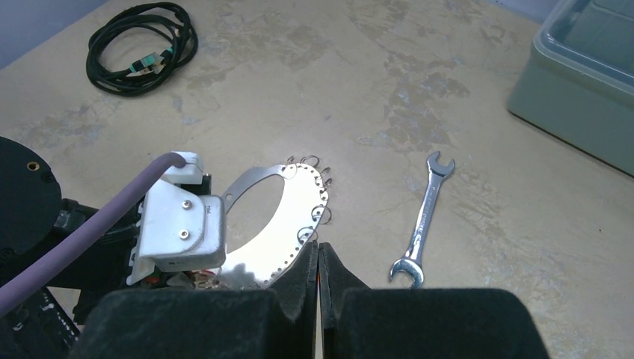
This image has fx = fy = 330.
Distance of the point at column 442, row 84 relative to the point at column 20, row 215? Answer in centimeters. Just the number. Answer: 45.5
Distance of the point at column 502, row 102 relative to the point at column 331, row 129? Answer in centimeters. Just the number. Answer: 23.1
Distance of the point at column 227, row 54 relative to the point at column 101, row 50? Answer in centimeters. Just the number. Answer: 20.7
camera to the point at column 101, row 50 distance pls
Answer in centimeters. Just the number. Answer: 51.0
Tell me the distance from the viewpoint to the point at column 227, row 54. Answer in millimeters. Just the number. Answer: 497
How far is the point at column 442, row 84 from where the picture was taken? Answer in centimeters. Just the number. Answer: 44.8
